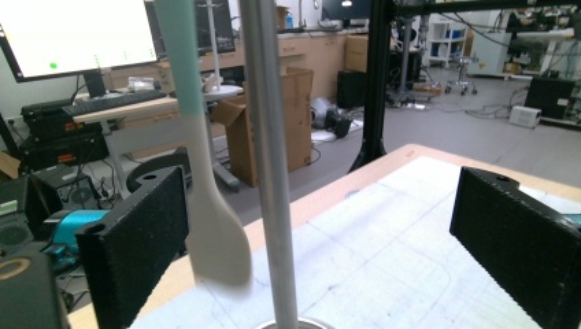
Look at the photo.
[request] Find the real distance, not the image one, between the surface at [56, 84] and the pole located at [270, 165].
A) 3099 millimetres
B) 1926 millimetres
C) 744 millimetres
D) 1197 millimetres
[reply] A
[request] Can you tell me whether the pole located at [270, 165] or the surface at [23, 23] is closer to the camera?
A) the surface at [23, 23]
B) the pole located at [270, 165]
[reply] B
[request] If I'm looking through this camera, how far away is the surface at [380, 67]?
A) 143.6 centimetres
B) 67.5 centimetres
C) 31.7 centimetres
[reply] A
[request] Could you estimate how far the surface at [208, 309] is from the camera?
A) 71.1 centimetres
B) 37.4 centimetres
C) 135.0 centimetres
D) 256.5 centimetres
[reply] B
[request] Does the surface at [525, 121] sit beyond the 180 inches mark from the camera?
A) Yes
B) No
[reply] B
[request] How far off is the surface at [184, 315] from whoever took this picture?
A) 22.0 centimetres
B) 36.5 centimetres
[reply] B
